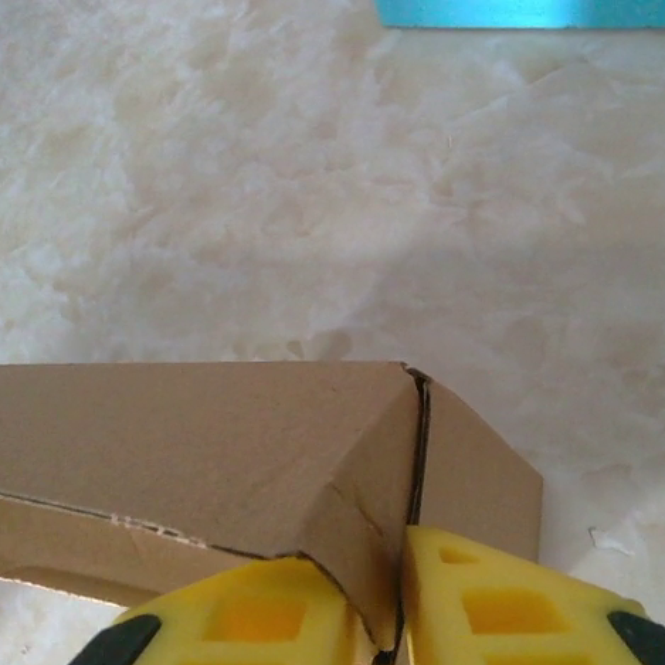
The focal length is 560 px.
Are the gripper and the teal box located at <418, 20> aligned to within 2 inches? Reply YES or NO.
NO.
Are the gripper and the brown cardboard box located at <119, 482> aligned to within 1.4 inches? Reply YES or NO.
NO.
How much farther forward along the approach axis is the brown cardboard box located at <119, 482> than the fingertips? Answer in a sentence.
Looking down the gripper's axis, the fingertips are behind the brown cardboard box located at <119, 482> by 0.2 inches.
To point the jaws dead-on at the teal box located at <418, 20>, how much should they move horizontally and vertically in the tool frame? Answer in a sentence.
The sideways and vertical offset from the gripper's axis to the teal box located at <418, 20> is 0.8 inches to the right and 4.1 inches up.
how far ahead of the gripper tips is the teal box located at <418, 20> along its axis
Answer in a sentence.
Along the gripper's pointing direction, the teal box located at <418, 20> lies ahead of the fingertips by 12.6 inches.
